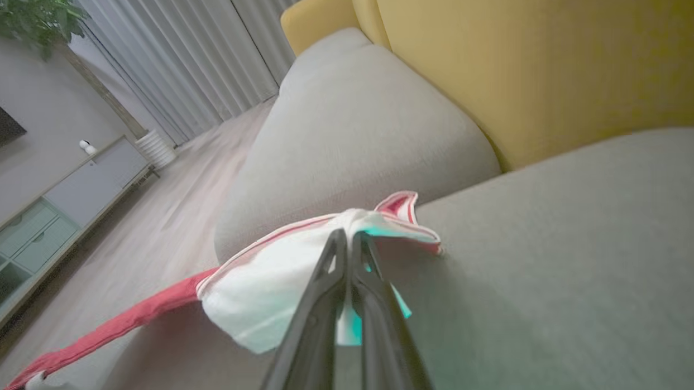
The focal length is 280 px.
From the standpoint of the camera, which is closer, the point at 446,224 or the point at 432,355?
the point at 432,355

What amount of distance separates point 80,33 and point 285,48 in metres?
1.917

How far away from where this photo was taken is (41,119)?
228.8 centimetres

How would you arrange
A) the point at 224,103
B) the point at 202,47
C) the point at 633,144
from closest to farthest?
the point at 633,144 < the point at 202,47 < the point at 224,103

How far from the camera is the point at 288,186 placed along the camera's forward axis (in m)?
0.526

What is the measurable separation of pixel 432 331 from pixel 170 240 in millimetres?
1698

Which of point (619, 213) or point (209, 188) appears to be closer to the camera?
point (619, 213)

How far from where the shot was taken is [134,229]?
1927 millimetres

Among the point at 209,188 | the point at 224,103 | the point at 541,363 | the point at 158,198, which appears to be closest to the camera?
the point at 541,363

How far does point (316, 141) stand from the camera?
609 mm

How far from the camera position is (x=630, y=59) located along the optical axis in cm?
30.4

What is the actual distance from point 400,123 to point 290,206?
259 millimetres

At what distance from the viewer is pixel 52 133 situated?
2342 millimetres

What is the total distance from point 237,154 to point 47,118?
179.0cm

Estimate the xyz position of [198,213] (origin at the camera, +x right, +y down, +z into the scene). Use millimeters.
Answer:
(-878, 112, 1613)

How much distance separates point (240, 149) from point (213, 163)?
0.886ft

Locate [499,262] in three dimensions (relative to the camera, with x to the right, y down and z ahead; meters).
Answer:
(0.117, 0.052, 0.206)

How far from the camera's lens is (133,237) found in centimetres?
179.1

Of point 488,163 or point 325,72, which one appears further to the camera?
point 325,72

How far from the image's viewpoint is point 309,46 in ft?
8.197

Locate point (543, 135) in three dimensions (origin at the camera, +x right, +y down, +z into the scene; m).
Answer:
(0.272, -0.082, 0.381)

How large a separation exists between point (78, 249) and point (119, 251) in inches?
35.38

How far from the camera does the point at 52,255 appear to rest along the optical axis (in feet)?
5.550
